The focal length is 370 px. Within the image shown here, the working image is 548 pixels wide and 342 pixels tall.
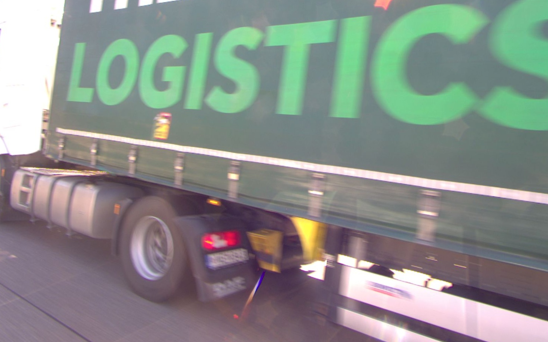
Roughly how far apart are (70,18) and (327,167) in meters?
4.06

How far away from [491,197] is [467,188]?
0.42 ft

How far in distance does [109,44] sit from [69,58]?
872mm

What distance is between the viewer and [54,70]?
195 inches

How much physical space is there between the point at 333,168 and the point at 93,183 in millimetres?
3390

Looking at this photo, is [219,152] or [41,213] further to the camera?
[41,213]

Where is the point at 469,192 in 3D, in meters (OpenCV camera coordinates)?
(1.10, 0.12, 1.98)

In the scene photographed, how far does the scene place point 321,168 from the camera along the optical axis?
8.41 ft

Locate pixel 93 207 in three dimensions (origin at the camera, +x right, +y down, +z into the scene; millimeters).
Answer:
(-1979, 385, 4297)

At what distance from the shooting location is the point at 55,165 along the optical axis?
4991mm

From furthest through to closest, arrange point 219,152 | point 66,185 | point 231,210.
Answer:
1. point 66,185
2. point 231,210
3. point 219,152

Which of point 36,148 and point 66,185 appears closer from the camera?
point 66,185

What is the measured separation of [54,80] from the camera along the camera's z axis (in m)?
4.88

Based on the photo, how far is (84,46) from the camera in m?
4.55

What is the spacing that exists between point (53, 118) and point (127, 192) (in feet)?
4.98

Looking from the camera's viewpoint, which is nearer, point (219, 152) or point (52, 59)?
point (219, 152)

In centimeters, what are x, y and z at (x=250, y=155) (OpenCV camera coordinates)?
(-18, -12, 293)

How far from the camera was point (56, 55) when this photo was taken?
4924mm

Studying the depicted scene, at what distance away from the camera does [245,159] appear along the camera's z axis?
9.84 feet

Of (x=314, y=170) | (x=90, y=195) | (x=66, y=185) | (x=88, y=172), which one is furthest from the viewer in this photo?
(x=88, y=172)

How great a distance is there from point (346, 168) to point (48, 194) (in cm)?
422

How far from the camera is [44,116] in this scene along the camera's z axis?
5.03 m

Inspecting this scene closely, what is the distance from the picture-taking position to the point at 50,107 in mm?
4940
